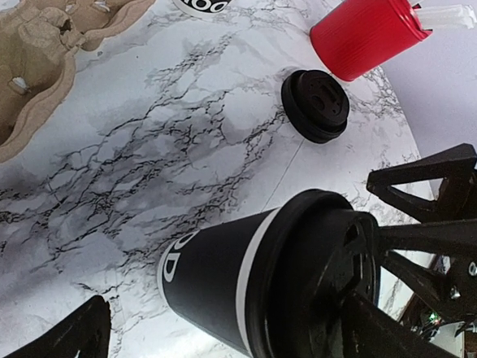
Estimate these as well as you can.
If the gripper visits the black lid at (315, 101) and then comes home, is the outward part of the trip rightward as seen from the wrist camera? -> Yes
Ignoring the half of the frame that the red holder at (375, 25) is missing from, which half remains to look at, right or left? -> Right
